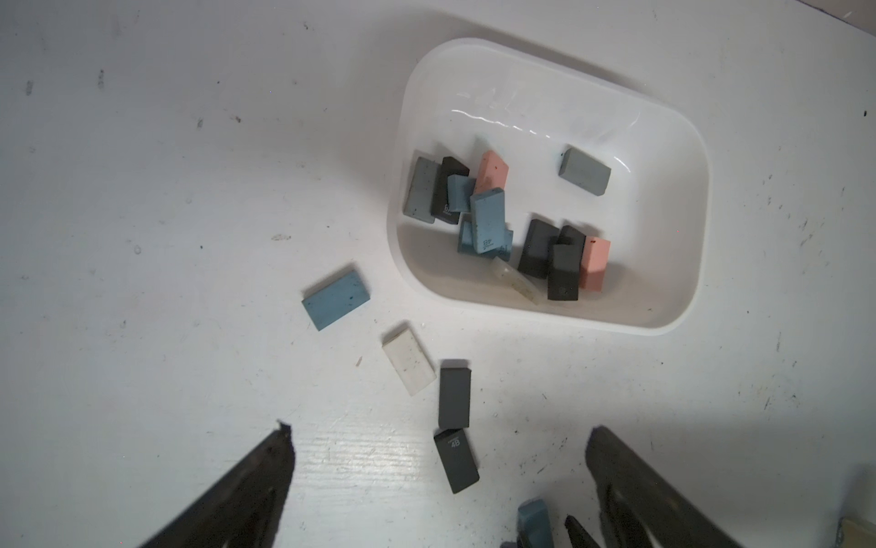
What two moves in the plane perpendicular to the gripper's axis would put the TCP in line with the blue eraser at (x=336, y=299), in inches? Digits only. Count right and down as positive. (-2.9, 1.4)
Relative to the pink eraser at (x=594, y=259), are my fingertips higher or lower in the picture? lower
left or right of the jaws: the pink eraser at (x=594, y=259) right
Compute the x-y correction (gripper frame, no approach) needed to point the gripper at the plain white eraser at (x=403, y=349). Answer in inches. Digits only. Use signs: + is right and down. (-1.0, 2.9)
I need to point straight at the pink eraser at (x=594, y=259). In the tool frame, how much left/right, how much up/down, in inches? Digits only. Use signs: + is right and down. (5.5, 1.1)
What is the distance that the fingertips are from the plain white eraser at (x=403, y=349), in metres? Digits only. 0.147
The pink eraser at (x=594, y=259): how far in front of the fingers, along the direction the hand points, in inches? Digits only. 7.1
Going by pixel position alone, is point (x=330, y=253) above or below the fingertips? above
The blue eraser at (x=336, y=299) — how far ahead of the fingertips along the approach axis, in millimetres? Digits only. 133
